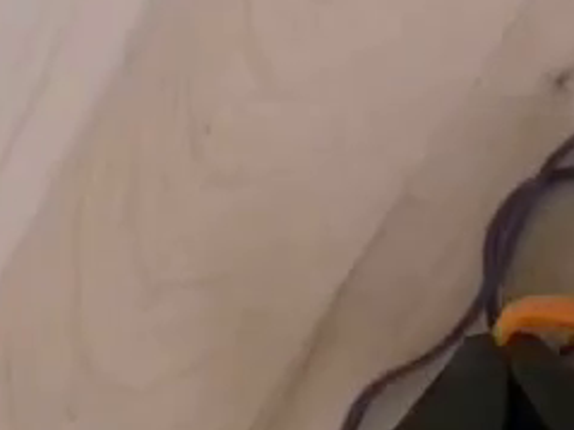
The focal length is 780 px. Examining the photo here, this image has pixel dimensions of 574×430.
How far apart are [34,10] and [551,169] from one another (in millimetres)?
85

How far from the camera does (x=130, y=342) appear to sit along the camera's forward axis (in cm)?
13.2

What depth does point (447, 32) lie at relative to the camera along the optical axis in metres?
0.116

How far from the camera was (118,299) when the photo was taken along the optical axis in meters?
0.132

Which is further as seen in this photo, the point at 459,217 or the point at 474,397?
the point at 459,217

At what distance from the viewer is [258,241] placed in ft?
0.412

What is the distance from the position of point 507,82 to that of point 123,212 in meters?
0.064

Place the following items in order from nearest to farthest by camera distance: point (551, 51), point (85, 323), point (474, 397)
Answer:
point (474, 397), point (551, 51), point (85, 323)

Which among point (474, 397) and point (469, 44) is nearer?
point (474, 397)

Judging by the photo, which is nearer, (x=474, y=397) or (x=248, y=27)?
(x=474, y=397)

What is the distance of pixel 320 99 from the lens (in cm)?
12.2

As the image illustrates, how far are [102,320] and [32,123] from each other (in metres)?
0.034

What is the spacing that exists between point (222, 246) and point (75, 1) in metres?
0.045

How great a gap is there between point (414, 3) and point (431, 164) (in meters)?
0.024

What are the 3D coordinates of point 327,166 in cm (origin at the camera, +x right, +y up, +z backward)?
(0.7, 0.7, -12.2)

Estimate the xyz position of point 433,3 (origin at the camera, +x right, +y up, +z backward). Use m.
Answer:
(0.022, 0.032, -0.116)

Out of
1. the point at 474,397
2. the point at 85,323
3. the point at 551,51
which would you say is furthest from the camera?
the point at 85,323

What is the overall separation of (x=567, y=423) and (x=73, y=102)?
3.68 inches

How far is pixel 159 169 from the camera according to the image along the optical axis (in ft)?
0.424

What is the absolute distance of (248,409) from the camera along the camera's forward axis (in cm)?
12.7

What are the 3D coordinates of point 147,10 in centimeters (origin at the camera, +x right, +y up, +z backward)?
(-2.1, 3.2, -12.9)

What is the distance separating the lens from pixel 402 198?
0.119m

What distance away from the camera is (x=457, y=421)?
0.075m
